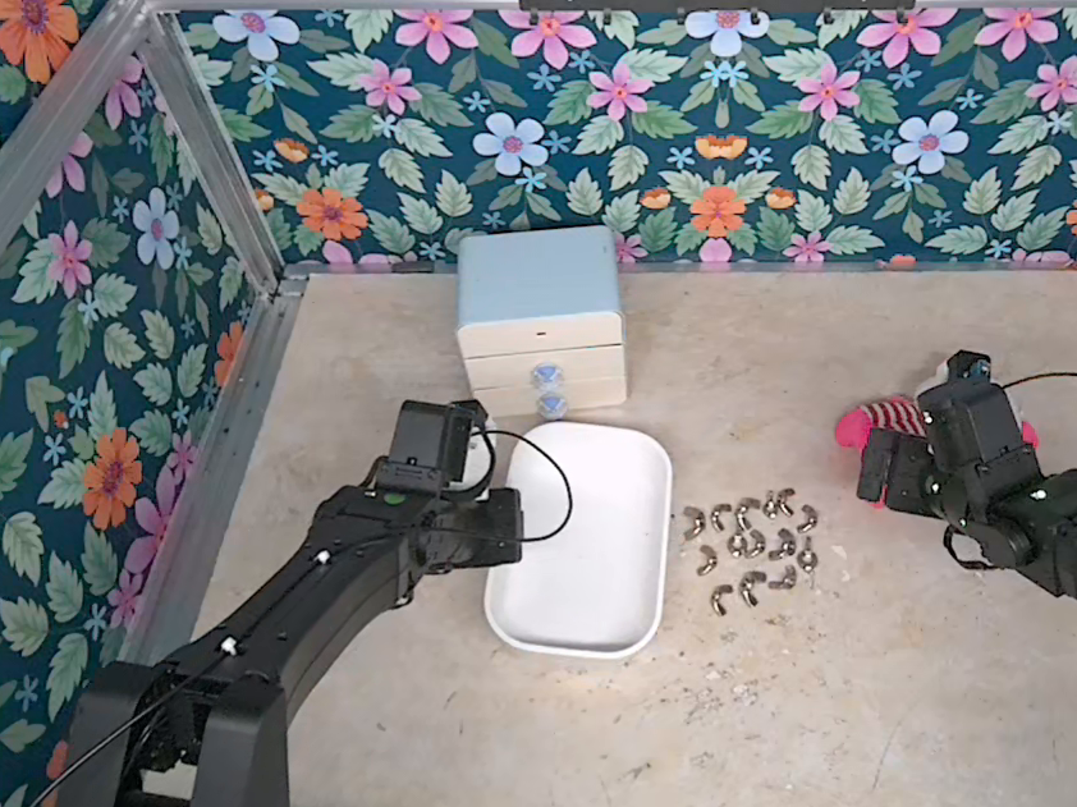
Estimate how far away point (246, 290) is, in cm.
123.2
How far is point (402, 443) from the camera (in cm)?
71.6
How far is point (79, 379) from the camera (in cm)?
89.6
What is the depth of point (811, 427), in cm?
106.7
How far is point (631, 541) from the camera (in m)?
0.980
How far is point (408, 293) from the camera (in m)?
1.210
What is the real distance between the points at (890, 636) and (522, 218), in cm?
67.5
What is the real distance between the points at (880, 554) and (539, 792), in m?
0.407
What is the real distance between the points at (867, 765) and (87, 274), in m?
0.875
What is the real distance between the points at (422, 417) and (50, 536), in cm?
42.1
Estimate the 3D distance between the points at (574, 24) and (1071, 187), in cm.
64.1
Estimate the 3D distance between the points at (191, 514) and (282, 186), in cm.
40.8
